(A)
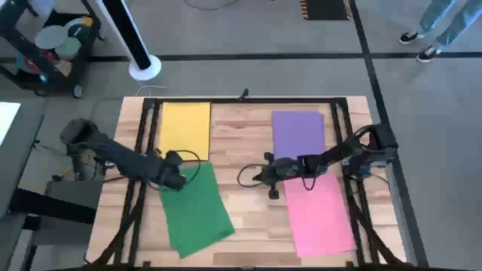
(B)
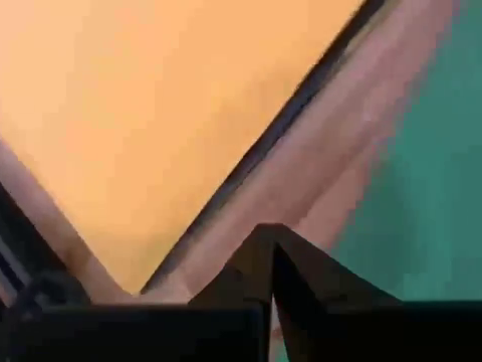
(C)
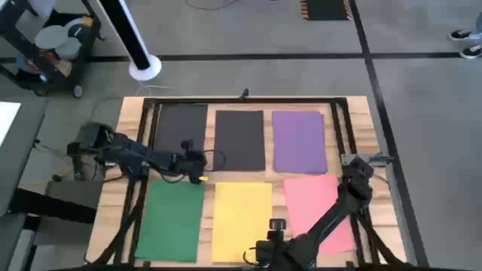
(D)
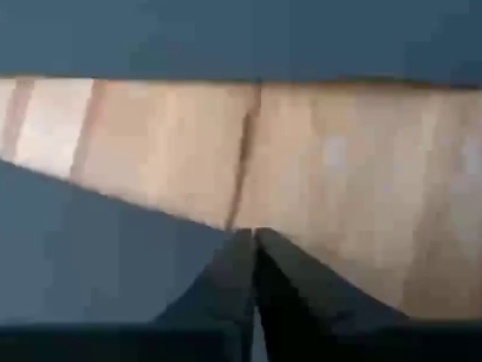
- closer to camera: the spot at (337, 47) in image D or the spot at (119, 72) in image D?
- The spot at (337, 47) in image D
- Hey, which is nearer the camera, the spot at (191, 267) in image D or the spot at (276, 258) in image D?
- The spot at (276, 258) in image D
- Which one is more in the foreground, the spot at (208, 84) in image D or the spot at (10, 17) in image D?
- The spot at (208, 84) in image D
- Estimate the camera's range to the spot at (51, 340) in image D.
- 3.4 cm
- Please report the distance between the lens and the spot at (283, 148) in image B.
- 13.1 cm
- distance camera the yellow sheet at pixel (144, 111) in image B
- 15.2 cm
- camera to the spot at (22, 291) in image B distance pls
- 15.3 cm
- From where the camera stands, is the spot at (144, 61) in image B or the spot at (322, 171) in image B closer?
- The spot at (322, 171) in image B
